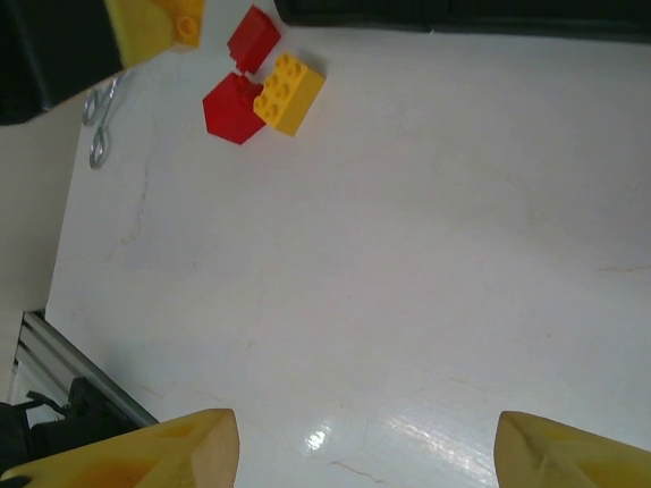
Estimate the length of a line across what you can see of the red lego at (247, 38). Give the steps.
Real size ≈ 3.4 cm
Endpoints: (235, 30), (269, 54)
Size in the image = √((269 - 235)² + (54 - 30)²) = 42 px
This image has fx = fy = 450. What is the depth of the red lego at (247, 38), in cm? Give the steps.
Depth = focal length · real size / size in the image = 450 · 3.4 / 42 = 36.4 cm
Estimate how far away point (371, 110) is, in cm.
28.4
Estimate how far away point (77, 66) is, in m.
0.181
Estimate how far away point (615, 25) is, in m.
0.173
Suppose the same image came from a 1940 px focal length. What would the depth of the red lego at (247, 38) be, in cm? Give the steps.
Depth = focal length · real size / size in the image = 1940 · 3.4 / 42 = 157.0 cm
